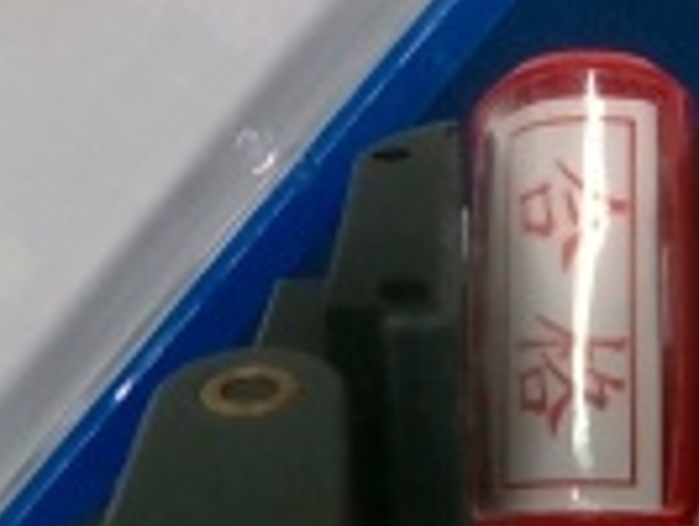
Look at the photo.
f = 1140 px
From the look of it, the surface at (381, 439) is 84 millimeters from the camera.
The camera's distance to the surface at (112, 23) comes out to 176 millimeters.
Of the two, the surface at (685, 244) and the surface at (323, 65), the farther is the surface at (323, 65).
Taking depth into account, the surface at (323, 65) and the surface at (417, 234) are 80 millimeters apart.
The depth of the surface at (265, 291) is 145 millimeters.
